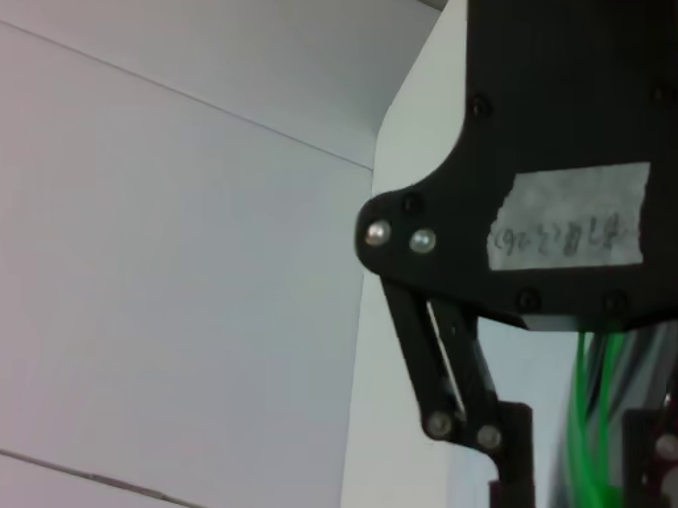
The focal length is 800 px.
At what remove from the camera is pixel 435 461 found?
42.3cm

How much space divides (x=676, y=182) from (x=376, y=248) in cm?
5.6

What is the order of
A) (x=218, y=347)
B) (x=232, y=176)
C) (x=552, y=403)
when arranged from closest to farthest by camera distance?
1. (x=552, y=403)
2. (x=218, y=347)
3. (x=232, y=176)

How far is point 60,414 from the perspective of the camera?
512 millimetres

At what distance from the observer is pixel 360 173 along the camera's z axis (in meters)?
0.799

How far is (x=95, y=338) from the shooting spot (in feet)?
1.824

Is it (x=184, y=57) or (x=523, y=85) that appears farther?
(x=184, y=57)

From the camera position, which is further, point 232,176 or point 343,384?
point 232,176

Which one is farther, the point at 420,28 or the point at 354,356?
the point at 420,28

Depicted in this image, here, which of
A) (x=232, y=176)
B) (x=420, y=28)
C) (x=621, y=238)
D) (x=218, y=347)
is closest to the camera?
(x=621, y=238)

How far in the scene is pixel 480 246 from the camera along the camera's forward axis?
0.154 m

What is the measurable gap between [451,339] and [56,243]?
0.491 m

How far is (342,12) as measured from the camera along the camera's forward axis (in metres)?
0.966

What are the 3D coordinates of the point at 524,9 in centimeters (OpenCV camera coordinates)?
(3.6, -4.7, 15.6)

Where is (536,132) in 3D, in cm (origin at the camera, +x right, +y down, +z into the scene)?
(3.7, -2.3, 15.3)

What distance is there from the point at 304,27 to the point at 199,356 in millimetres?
470

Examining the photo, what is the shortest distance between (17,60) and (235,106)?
0.639 feet

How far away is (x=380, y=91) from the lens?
0.898 meters

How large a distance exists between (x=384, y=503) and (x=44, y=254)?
300 millimetres

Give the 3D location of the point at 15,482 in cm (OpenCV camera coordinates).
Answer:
(-19.0, 13.4, 47.6)

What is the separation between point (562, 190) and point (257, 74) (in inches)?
27.77

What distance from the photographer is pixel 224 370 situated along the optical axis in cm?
58.2

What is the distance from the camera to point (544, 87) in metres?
0.153
